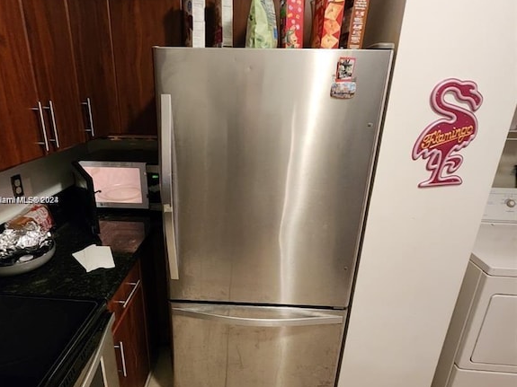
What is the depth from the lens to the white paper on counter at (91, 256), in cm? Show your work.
Edge pixels: (73, 257), (113, 257)
Physical size across the view ≈ 16.6 cm
Apparent size = 113 - 73 = 40 px
Focal length ≈ 320 px
Distance = focal length · physical size / apparent size = 320 · 16.6 / 40 = 132.8 cm
